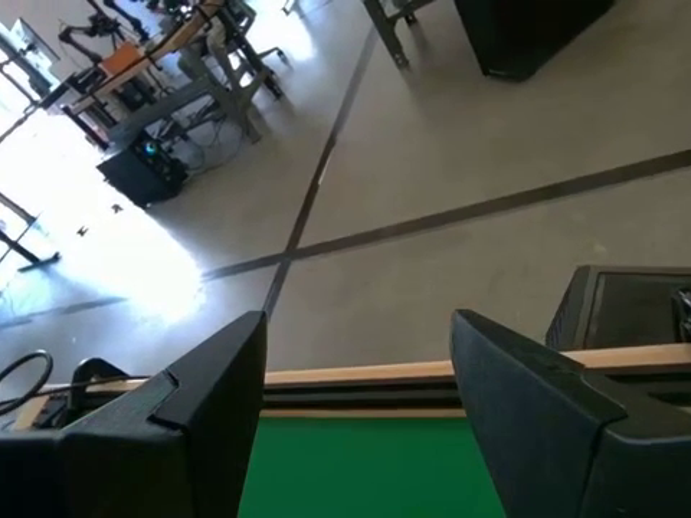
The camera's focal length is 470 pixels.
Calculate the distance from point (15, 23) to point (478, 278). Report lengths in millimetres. 4223 mm
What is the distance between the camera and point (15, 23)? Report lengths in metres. 3.652 m
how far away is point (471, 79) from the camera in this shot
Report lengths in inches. 96.4 in
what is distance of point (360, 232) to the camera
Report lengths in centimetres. 210.4 cm
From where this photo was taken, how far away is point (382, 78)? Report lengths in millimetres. 3007 mm
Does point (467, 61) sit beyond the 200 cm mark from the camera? yes
